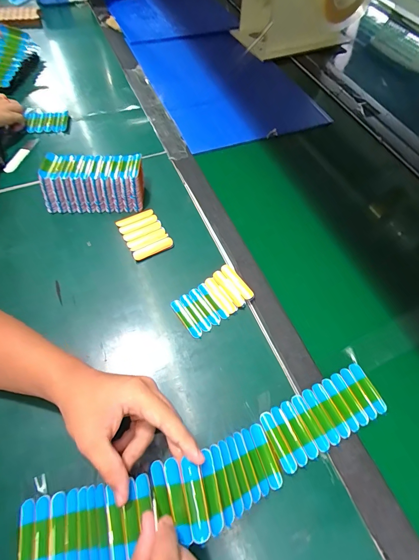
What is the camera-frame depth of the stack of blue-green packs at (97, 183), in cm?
48.7
